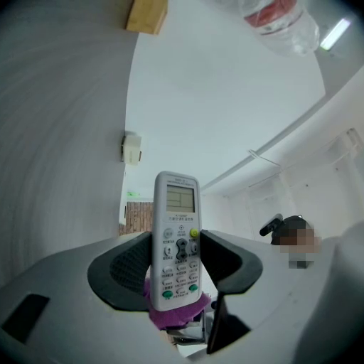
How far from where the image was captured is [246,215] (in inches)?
86.46

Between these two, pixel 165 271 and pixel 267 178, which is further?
pixel 267 178

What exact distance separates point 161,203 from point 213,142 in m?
0.957

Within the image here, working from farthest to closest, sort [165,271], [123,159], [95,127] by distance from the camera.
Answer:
[123,159], [95,127], [165,271]

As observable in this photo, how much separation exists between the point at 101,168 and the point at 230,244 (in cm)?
39.4

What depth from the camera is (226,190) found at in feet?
7.131

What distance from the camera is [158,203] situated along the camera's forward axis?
8.9 cm

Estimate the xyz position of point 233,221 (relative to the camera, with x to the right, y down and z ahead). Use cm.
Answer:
(129.1, 99.5, 247.7)

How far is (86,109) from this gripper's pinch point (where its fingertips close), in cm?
26.9

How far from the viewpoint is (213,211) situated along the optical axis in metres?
2.355

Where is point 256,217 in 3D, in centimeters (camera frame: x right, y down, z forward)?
(158.5, 74.3, 200.8)

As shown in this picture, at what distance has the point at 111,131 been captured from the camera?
0.352m

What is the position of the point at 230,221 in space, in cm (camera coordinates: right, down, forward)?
(120.6, 99.9, 250.2)

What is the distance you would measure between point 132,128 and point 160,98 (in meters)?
0.301

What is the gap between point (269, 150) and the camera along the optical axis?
1.039 meters

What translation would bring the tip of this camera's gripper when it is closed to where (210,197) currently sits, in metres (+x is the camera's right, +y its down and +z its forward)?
(0.665, 0.315, 2.319)

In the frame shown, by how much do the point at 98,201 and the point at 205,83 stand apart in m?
0.750

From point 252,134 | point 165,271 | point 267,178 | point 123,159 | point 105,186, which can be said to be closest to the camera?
point 165,271

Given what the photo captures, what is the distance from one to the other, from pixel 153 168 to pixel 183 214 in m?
1.178

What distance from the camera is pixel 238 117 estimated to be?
68.2 cm

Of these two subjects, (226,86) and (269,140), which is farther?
(269,140)

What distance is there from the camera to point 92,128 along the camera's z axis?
0.610 ft

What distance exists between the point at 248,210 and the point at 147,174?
7.339 feet

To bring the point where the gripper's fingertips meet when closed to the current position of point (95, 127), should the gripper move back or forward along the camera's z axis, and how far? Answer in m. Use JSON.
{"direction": "forward", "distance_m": 0.090}

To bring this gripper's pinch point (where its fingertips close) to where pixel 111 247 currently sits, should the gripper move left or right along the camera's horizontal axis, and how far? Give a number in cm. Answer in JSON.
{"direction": "left", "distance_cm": 4.0}

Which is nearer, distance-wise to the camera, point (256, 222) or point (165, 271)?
point (165, 271)

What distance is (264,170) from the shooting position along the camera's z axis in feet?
5.011
